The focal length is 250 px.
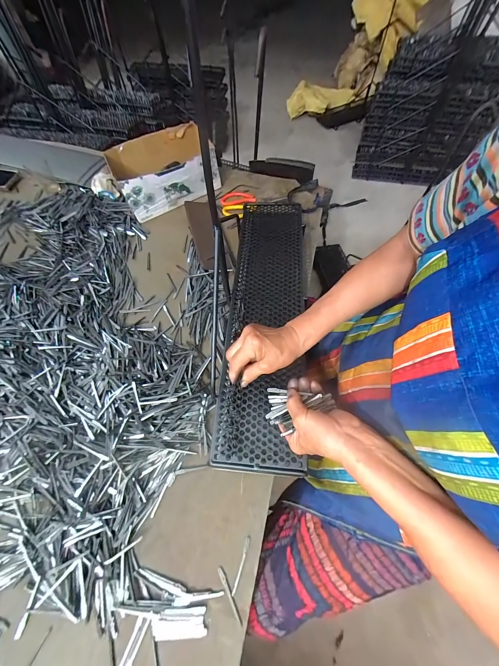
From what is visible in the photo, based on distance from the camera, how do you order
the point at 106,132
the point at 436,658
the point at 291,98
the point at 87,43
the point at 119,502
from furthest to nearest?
the point at 291,98
the point at 87,43
the point at 106,132
the point at 436,658
the point at 119,502

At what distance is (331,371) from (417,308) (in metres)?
0.21

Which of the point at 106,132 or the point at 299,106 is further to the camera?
the point at 299,106

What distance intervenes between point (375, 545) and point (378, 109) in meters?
1.72

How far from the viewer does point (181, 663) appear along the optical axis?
0.32 m

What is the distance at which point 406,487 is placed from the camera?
0.845ft

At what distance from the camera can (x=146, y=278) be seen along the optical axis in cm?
62.9

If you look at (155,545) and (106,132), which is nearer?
(155,545)

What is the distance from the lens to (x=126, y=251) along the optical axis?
2.215ft

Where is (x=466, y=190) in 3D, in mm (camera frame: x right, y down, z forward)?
(205, -135, 242)

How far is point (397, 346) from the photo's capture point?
0.942 ft

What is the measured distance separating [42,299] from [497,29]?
6.455 feet

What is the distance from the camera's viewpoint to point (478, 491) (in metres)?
0.20

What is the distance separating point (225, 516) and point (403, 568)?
0.25 meters

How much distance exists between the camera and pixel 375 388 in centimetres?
32.0

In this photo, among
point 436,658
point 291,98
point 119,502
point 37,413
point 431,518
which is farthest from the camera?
point 291,98

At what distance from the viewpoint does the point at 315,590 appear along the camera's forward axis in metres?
0.35

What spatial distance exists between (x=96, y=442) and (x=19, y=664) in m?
0.27

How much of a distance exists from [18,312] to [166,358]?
1.192 feet

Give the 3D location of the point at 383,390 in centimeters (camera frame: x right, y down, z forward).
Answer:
(16.3, 7.1, 30.9)

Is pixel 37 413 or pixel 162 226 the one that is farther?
pixel 162 226

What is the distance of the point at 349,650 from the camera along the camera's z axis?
694mm

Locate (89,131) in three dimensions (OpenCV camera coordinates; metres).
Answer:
(-0.736, -0.923, 1.132)
